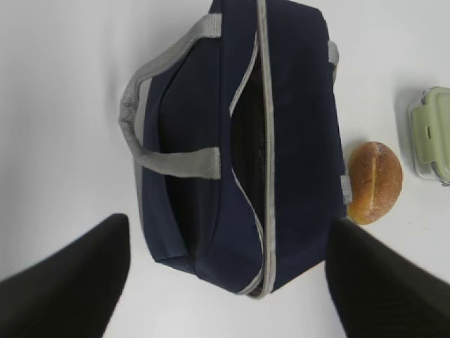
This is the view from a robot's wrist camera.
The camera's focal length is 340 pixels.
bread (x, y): (374,182)
